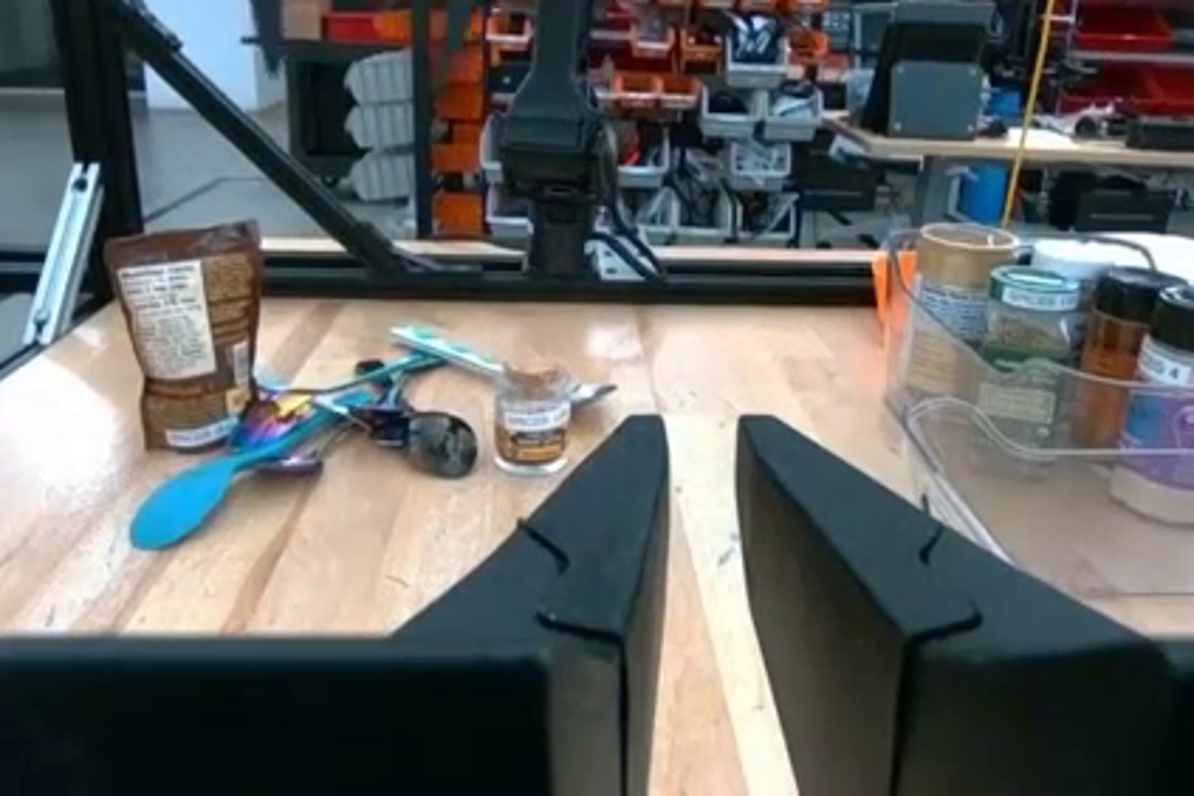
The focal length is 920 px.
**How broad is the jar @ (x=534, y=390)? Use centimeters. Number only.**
3.9

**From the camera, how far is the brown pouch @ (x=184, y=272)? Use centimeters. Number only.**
46.7

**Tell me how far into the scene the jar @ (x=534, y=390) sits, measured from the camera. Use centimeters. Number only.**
48.3

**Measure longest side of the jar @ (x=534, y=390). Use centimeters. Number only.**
5.5

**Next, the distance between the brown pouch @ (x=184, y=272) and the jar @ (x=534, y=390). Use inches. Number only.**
7.5

